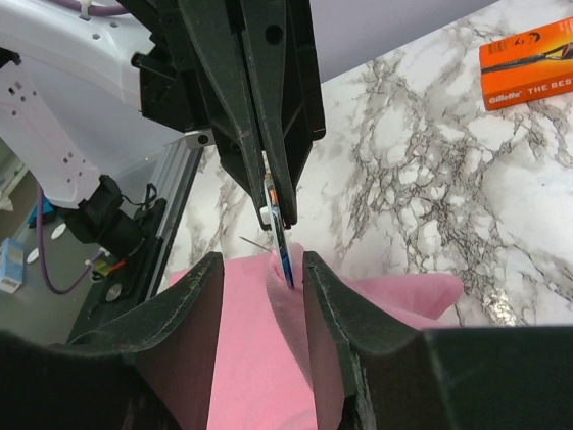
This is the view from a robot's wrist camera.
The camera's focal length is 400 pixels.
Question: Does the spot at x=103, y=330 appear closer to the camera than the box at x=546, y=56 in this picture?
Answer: Yes

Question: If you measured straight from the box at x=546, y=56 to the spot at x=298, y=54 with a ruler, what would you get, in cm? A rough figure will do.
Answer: ~36 cm

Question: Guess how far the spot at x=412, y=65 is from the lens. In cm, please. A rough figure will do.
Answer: ~58 cm

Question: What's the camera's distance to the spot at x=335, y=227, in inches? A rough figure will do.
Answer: ~18 in

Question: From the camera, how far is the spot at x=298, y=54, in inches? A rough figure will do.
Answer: ~8 in

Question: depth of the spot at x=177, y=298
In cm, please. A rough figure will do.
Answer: ~10 cm

